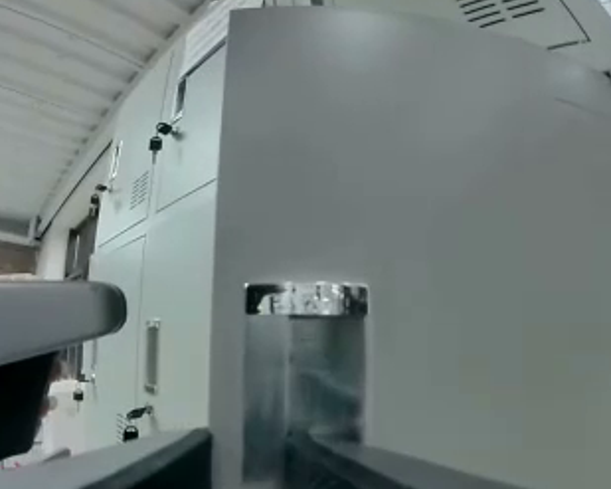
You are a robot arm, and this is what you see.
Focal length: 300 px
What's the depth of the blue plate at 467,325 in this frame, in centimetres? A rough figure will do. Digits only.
not found
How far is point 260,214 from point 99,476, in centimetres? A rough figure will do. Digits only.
10
